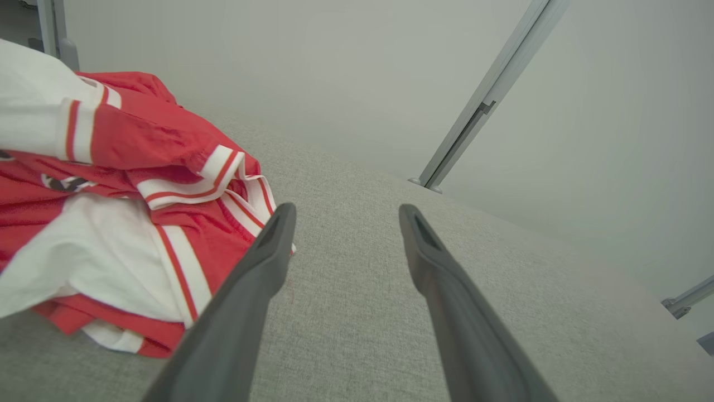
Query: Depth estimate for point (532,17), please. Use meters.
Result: Approximately 0.546 m.
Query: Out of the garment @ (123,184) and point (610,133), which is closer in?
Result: The garment @ (123,184).
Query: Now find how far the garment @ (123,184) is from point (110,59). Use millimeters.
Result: Approximately 758 mm.
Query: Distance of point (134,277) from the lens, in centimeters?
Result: Approximately 14.8 cm.
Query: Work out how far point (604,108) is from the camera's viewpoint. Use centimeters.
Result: Approximately 62.1 cm.
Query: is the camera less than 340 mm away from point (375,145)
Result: No.
